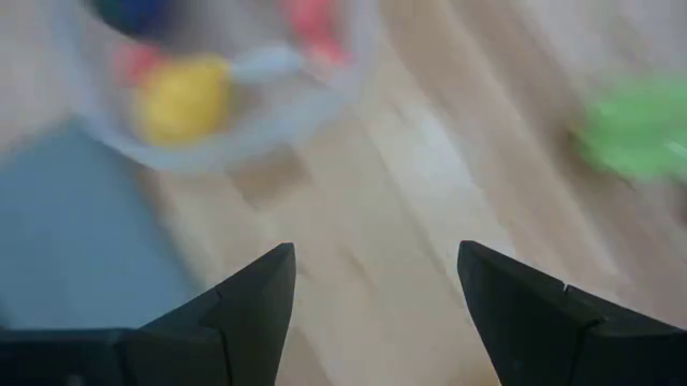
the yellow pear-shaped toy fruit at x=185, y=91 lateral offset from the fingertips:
10.2 cm left.
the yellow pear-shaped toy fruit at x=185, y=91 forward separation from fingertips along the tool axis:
11.1 cm.
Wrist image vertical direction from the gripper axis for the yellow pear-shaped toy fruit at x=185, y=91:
Up.
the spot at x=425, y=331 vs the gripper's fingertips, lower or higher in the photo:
Lower.
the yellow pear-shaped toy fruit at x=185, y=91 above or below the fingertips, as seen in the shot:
Above.
